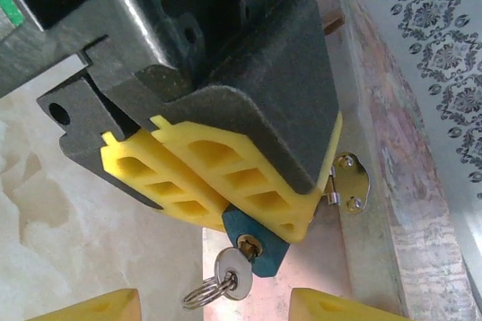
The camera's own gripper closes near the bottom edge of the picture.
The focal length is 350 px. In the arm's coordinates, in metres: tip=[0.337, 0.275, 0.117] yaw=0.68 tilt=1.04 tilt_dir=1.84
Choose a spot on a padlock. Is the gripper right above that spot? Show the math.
Padlock: at (257, 253)
Where the gripper would land: (216, 306)
Error right in the image ≈ 0.012 m
Error up in the image ≈ 0.015 m
Image right, in the arm's axes = (cos(yaw), sin(yaw)) = (cos(0.68), sin(0.68)) = (0.778, 0.629)
Image up, in the arm's axes = (-sin(yaw), cos(yaw)) = (-0.629, 0.778)
Move = error right × image right + error up × image up = 0.012 × (0.778, 0.629) + 0.015 × (-0.629, 0.778) = (0.000, 0.019) m
Target = tip + move = (0.337, 0.275) + (0.000, 0.019) = (0.337, 0.294) m
Length of the move = √(0.000² + 0.019²) = 0.019 m
Lined up (within 0.02 m)? 0.019 < 0.02, so yes
